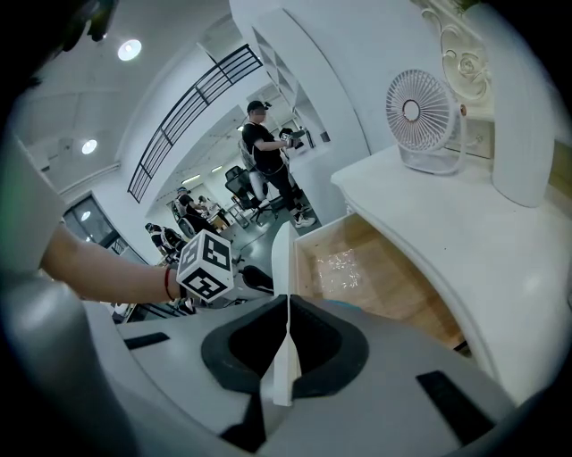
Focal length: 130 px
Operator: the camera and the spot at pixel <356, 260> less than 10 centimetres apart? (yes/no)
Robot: No.
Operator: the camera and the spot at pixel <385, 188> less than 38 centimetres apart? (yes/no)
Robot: Yes.
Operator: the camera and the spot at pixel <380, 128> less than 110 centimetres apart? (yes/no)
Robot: Yes.
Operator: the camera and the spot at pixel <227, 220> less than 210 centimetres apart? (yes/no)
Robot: No.
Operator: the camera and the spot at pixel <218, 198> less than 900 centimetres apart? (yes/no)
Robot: Yes.
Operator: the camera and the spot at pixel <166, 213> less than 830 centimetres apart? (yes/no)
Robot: Yes.
